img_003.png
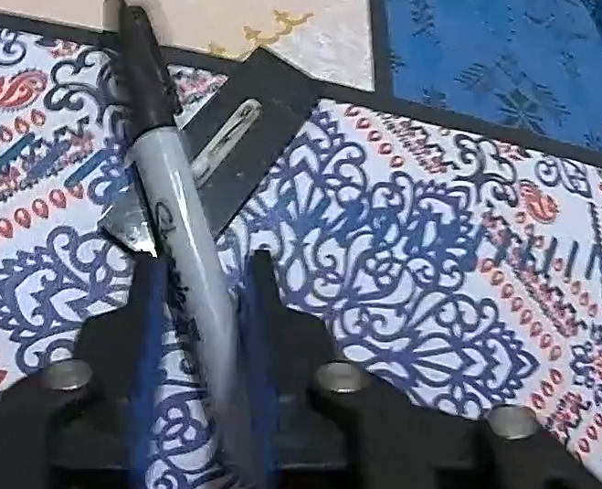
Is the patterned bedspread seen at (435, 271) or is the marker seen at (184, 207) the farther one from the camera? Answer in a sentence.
The patterned bedspread is farther.
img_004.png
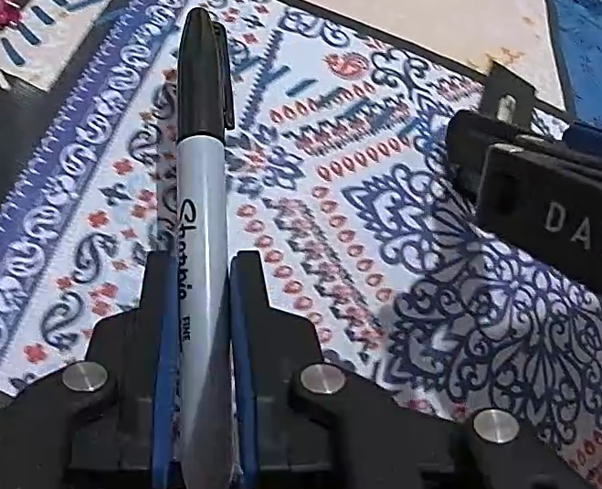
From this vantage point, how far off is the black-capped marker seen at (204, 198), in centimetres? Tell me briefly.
Depth: 12 centimetres.
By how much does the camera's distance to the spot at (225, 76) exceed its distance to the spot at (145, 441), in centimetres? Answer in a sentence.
It's 7 centimetres farther away.
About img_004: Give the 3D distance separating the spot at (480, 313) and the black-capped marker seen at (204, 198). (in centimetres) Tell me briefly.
Straight line: 9 centimetres.
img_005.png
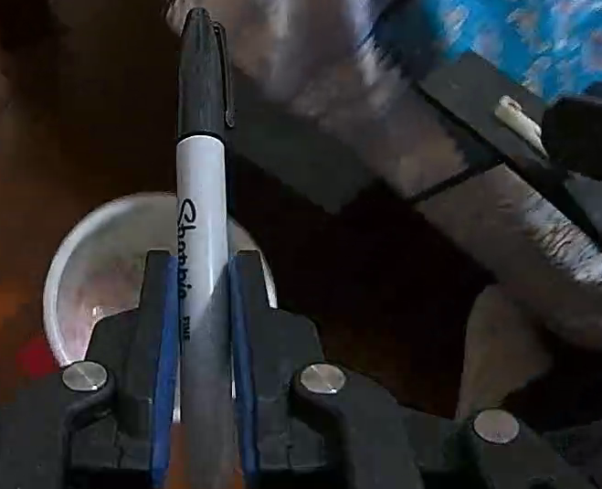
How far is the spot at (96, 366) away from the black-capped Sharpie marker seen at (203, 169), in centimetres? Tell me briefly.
Roughly 6 centimetres in a straight line.
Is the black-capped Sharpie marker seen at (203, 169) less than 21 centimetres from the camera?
yes
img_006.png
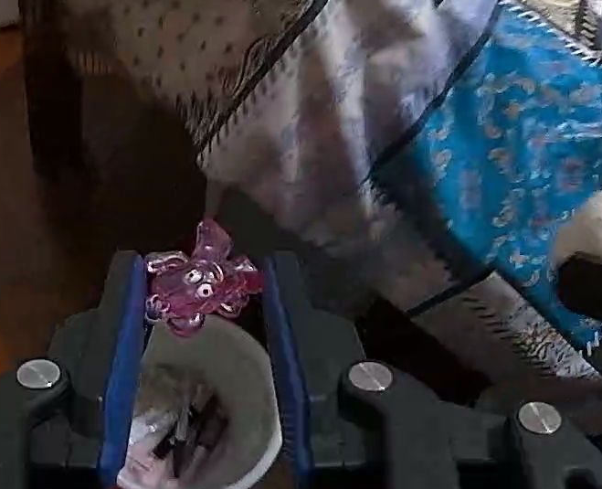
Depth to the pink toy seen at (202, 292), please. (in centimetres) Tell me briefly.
12 centimetres or so.
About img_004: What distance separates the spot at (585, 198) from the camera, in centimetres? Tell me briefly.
9 centimetres from the camera.
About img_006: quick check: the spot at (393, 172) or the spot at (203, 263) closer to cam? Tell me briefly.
The spot at (203, 263), by the look of it.
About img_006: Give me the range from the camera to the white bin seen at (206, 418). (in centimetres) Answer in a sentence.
I'd say 61 centimetres.
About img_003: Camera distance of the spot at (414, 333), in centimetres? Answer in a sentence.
Its depth is about 14 centimetres.
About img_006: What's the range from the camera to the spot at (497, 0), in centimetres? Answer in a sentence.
I'd estimate 42 centimetres.
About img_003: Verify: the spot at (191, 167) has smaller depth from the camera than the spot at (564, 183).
yes
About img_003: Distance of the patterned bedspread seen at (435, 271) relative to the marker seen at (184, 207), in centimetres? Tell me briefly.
Roughly 7 centimetres in a straight line.
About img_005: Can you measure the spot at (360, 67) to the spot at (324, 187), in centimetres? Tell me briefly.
Approximately 35 centimetres.
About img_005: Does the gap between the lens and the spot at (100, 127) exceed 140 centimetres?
no
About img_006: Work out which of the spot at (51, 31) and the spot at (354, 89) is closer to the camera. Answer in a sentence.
The spot at (354, 89) is closest.
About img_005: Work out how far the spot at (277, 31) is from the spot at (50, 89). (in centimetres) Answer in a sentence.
That's roughly 42 centimetres.
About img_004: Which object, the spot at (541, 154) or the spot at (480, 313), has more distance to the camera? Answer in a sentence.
It's the spot at (480, 313).
